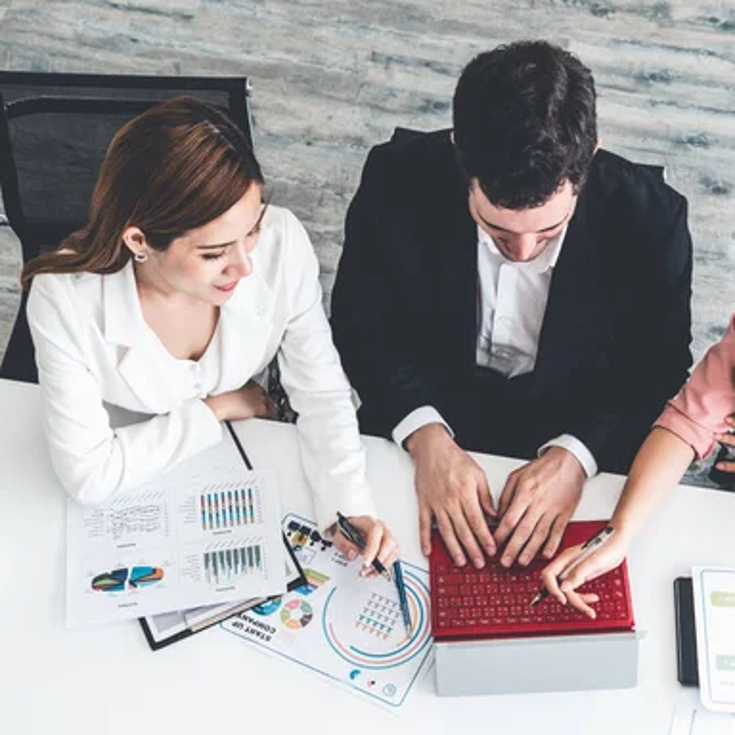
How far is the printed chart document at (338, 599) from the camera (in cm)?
160.1
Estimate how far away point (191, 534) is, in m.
1.67
